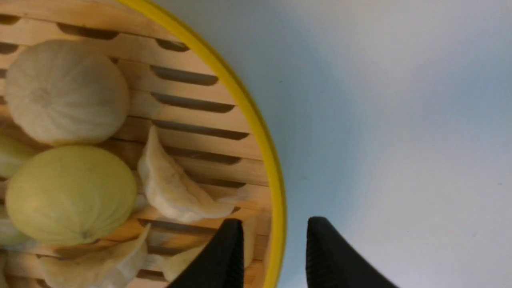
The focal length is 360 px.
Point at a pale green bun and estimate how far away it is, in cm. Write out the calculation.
Position in the image: (69, 194)
Endpoints: (63, 146), (79, 244)
Size in the image = sqrt((79 - 63)**2 + (244 - 146)**2) = 99 px
Physical size ~ 4.6 cm
Depth = focal length * physical size / size in the image = 360 * 4.6 / 99 = 16.7 cm
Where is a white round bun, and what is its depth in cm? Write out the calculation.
Position in the image: (64, 92)
Endpoints: (67, 40), (67, 143)
Size in the image = 143 - 40 = 103 px
Physical size ~ 4.7 cm
Depth = focal length * physical size / size in the image = 360 * 4.7 / 103 = 16.4 cm
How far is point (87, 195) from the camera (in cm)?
16.4
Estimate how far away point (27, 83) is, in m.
0.157
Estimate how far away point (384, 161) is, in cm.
22.4
